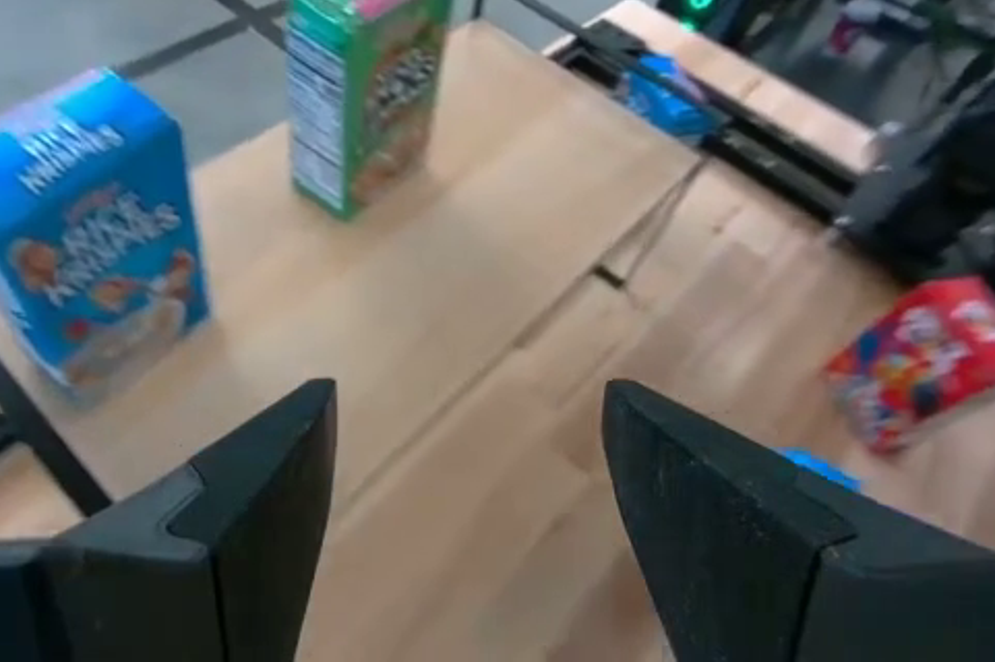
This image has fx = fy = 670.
From the fingertips, how far forward (along the gripper axis) is the blue box at [75, 228]?
A) 188 mm
B) 120 mm
B)

distance left right from fingers to the blue box at [75, 228]?
A) right: 125 mm
B) left: 125 mm
B)

